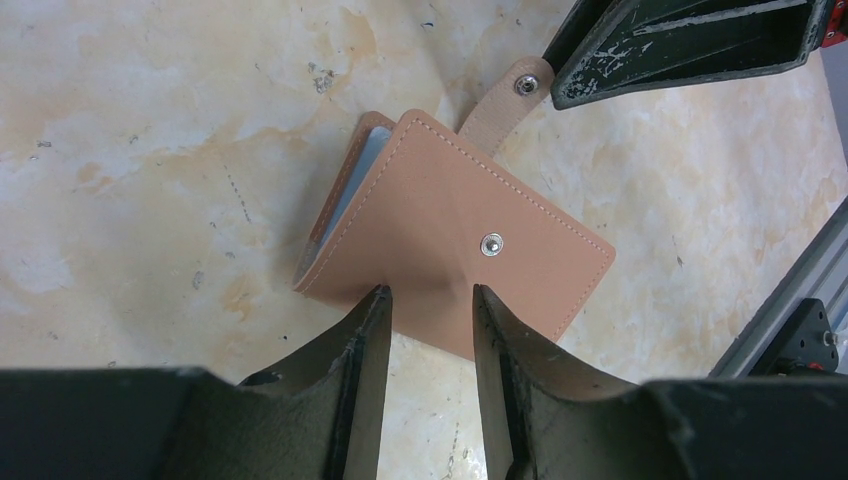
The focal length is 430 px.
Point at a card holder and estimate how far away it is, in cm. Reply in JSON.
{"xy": [437, 202], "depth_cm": 14.9}
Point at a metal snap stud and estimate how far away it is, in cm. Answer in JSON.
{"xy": [493, 242], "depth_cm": 15.9}
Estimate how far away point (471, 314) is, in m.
0.165
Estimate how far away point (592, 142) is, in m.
0.242
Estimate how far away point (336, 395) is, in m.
0.067
